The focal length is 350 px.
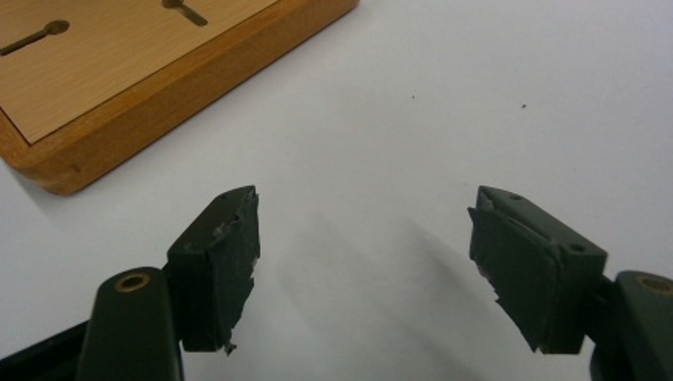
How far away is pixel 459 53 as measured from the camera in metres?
0.171

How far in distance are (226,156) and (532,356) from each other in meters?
0.128

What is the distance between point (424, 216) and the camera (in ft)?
0.419

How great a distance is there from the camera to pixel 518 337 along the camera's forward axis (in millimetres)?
108

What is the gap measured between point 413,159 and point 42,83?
5.67 inches

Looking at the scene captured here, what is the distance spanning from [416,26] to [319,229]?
12.5 cm

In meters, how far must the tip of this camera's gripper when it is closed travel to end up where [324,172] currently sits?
0.031

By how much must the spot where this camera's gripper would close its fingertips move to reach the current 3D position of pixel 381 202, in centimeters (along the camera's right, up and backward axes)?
(0.8, 0.2, -1.8)

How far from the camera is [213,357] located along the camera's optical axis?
104mm

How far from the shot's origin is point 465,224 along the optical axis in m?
0.127

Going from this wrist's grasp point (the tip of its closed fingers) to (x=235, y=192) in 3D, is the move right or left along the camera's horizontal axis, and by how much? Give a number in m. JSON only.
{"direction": "left", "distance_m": 0.035}

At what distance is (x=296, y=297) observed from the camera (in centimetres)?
11.3

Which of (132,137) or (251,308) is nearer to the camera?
(251,308)

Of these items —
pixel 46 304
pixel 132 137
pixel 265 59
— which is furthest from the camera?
pixel 265 59

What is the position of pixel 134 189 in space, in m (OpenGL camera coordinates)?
(-0.077, 0.000, -0.131)

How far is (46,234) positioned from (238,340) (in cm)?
8.0

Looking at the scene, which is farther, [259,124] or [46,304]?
[259,124]

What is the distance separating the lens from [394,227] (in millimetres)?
125

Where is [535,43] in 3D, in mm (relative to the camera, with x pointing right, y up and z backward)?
(103, 75, -176)

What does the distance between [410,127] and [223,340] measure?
4.39 inches

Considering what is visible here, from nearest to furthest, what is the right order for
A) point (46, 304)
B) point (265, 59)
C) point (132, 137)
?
point (46, 304)
point (132, 137)
point (265, 59)

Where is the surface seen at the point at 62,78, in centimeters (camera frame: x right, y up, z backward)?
(-10.3, 4.2, -12.9)

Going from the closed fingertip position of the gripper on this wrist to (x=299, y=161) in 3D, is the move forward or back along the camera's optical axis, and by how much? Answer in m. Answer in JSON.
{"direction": "forward", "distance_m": 0.026}

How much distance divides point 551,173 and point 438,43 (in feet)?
0.277

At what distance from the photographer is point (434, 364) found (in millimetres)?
104

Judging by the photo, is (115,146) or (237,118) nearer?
(115,146)

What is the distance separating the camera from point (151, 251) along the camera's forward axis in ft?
0.392
